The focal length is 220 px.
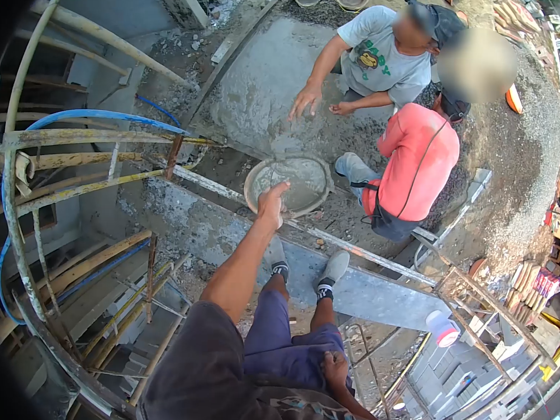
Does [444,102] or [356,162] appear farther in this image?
[356,162]

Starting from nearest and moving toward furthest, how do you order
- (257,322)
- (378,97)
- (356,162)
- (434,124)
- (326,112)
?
(257,322) → (434,124) → (378,97) → (356,162) → (326,112)

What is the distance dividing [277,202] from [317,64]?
21.47 inches

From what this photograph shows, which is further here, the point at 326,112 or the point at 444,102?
the point at 326,112

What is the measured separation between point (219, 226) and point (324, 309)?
63.2 centimetres

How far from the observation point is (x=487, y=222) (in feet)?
6.191

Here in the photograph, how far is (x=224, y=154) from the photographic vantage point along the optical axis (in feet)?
6.421

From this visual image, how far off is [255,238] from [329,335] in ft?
1.678

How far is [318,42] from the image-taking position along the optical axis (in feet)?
4.772

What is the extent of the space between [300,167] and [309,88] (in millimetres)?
288

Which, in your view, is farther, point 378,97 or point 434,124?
point 378,97

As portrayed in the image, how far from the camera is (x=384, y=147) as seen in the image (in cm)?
97.0

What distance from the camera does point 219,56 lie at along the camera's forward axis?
154.7 cm

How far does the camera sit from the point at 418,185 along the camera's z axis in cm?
76.2

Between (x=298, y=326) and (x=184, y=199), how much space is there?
202.2 cm

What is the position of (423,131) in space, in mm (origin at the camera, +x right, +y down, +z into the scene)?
(579, -321, 718)

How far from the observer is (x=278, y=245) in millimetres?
1021

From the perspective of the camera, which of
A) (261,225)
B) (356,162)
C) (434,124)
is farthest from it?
(356,162)

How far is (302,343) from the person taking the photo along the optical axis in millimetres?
665

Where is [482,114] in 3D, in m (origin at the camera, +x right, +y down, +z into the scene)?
(2.253, -1.091, 1.503)

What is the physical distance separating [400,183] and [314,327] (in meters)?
0.701

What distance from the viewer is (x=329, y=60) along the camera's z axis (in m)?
0.662

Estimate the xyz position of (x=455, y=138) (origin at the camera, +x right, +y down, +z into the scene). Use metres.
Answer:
(0.795, -0.332, 0.733)
